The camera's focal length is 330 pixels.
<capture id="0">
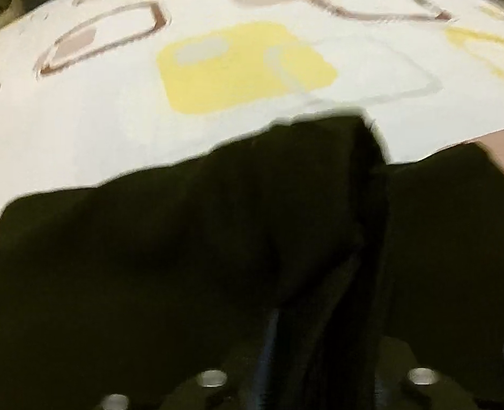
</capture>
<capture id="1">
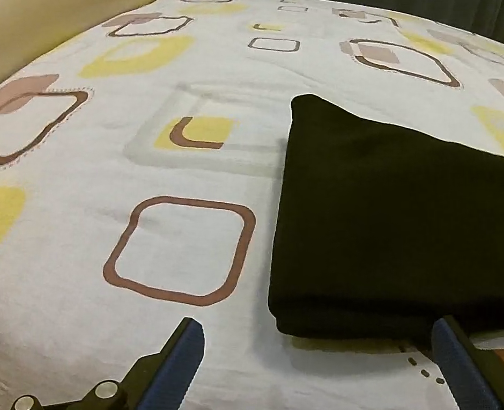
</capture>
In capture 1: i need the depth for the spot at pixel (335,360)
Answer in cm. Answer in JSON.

{"estimate_cm": 17.1}

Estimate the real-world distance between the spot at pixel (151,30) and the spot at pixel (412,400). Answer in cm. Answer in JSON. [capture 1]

{"estimate_cm": 91.0}

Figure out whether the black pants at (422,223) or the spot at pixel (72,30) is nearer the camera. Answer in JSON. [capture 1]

{"estimate": "black pants at (422,223)"}

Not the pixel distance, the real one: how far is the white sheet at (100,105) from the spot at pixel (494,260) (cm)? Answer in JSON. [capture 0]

{"estimate_cm": 37.7}

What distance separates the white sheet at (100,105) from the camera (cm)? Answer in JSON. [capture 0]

{"estimate_cm": 32.5}

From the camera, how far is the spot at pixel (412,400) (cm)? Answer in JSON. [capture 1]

{"estimate_cm": 14.6}

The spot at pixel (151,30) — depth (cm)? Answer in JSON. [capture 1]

{"estimate_cm": 75.1}

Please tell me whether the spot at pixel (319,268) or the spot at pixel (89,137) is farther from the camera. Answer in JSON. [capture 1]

{"estimate": "spot at pixel (89,137)"}

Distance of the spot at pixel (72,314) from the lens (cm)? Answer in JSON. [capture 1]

{"estimate_cm": 19.9}

